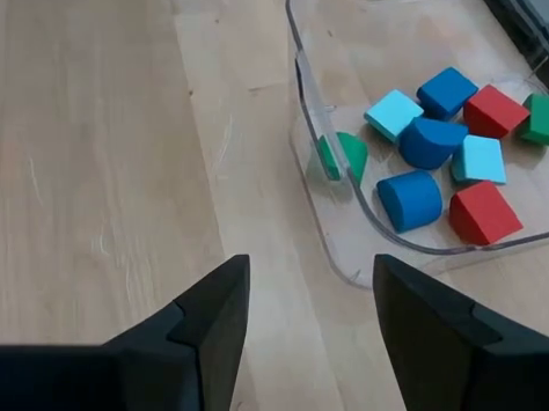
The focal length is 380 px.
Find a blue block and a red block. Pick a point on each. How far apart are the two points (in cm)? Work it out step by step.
Blue block: pixel (409, 195), depth ≈ 24.6 cm
Red block: pixel (484, 221), depth ≈ 23.9 cm
Gap in the image plane ≈ 4.9 cm
Depth gap = 24.6 − 23.9 = 0.7 cm
Straight-line distance = √(gap in the image plane² + depth gap²) = √(4.9² + 0.7²) = 4.9 cm
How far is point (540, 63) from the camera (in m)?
0.325
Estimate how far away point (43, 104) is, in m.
0.288
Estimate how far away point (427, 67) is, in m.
0.327
